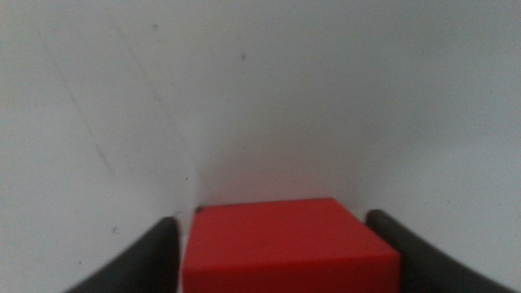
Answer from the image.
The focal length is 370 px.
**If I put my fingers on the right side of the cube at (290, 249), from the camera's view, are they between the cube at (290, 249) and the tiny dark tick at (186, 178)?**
no

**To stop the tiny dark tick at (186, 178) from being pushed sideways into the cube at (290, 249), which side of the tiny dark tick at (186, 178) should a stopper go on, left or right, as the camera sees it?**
right

